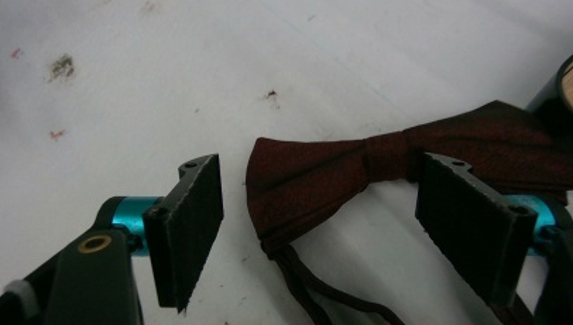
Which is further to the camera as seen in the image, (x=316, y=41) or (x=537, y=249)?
(x=316, y=41)

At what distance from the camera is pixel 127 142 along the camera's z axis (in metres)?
0.177

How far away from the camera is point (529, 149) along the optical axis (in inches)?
3.82

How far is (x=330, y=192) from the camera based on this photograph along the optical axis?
10.6 cm

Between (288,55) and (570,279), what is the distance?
155 mm

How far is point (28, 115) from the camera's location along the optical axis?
0.202 m

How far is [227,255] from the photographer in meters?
0.139

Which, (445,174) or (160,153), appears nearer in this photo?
(445,174)

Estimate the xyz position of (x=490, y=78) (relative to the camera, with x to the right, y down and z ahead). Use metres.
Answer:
(0.097, -0.040, 0.144)

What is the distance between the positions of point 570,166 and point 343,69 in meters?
0.103

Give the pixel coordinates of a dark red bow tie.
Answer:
(328,171)

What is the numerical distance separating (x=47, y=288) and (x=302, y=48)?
6.21 inches

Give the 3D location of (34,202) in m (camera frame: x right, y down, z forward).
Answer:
(-0.143, 0.023, 0.173)

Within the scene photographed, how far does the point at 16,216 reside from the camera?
171 mm

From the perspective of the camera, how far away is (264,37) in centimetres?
18.6

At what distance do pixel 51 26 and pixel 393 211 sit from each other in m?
0.281

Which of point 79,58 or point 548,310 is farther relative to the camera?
point 79,58

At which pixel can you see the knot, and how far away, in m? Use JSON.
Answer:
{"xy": [384, 154], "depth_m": 0.123}

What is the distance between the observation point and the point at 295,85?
167mm
